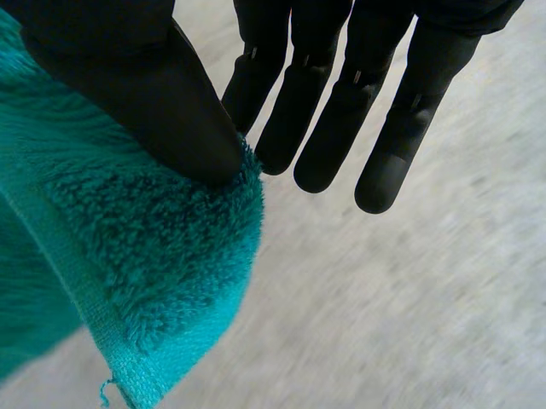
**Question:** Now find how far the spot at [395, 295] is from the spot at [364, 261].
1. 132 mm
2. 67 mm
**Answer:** 2

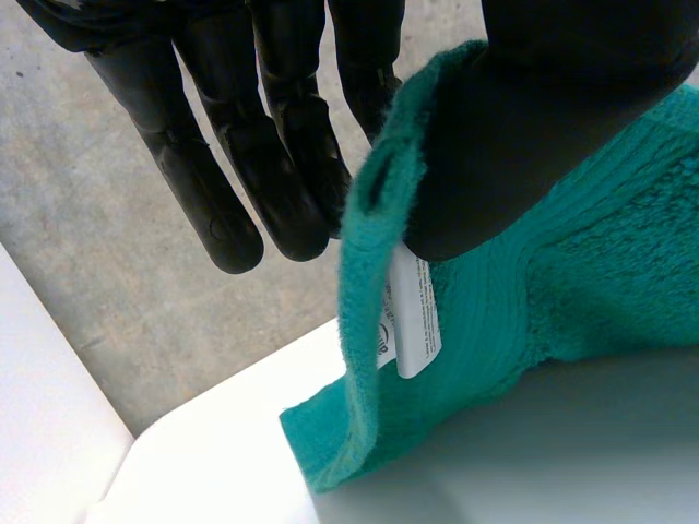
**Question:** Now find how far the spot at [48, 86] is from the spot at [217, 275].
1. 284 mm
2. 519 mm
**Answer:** 1

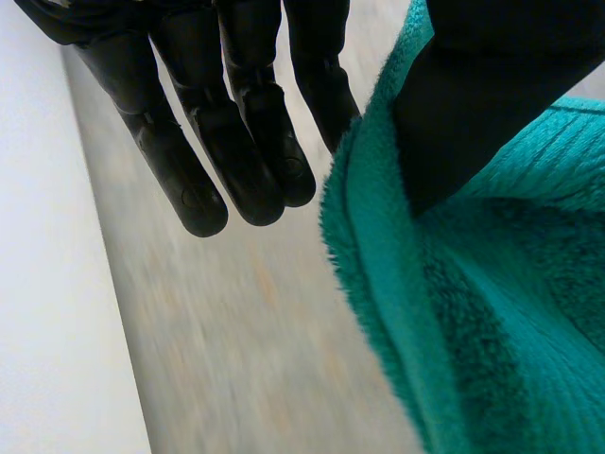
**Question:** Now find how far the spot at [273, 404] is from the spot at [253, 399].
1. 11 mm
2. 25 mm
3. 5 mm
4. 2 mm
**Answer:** 2

